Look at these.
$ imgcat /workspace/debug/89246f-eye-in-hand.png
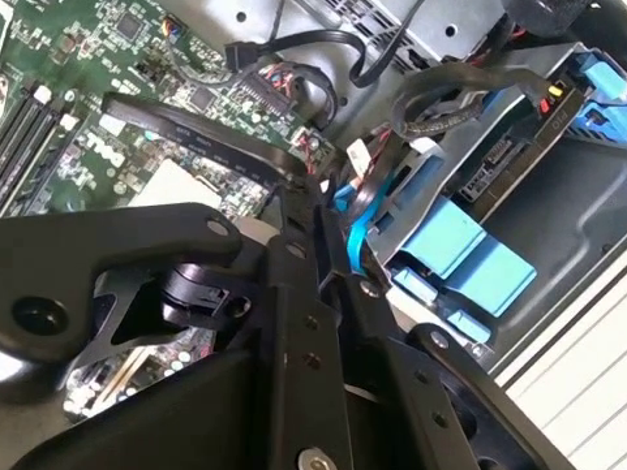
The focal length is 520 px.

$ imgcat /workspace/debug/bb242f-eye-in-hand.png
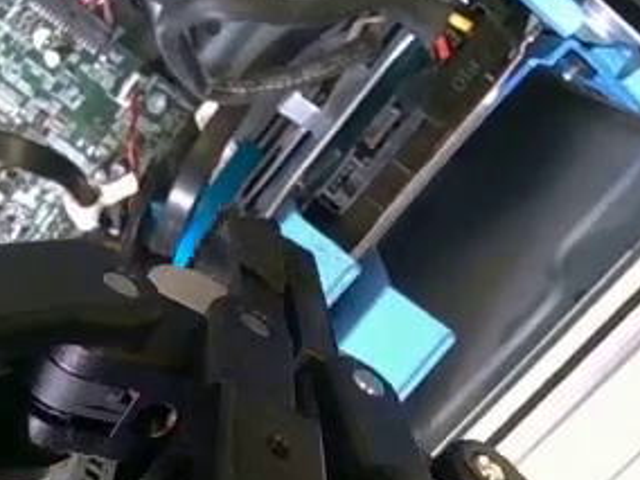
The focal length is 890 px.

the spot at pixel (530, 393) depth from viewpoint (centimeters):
20.9
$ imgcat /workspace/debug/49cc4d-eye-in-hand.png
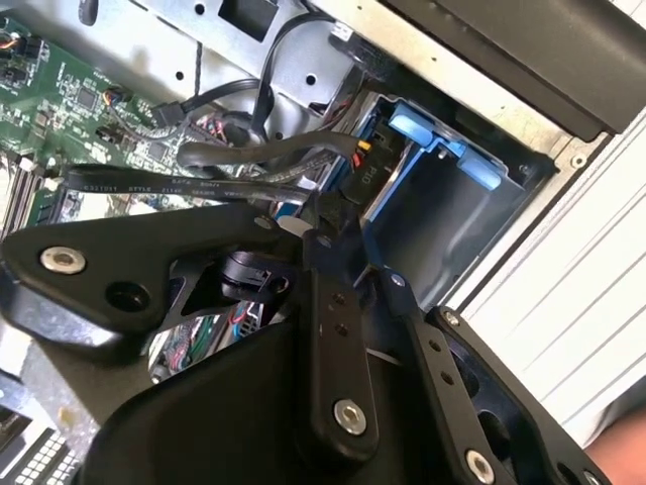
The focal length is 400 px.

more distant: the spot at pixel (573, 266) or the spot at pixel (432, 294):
spot at pixel (573, 266)
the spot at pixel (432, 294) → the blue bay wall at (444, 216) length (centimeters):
5.2
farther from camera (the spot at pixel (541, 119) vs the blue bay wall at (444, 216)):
blue bay wall at (444, 216)
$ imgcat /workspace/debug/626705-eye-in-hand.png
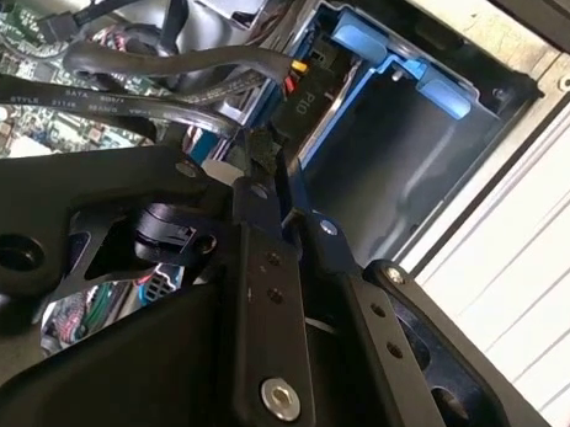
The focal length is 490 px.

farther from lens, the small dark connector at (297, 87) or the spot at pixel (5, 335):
small dark connector at (297, 87)
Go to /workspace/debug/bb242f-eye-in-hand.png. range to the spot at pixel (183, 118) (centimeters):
33.0
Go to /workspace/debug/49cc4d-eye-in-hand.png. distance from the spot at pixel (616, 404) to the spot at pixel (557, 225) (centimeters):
43.9
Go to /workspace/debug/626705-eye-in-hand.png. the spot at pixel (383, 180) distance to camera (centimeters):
21.7
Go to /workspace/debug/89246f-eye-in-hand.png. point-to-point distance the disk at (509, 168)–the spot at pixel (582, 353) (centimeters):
27.3
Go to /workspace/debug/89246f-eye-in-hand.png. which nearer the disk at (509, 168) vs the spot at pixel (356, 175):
disk at (509, 168)
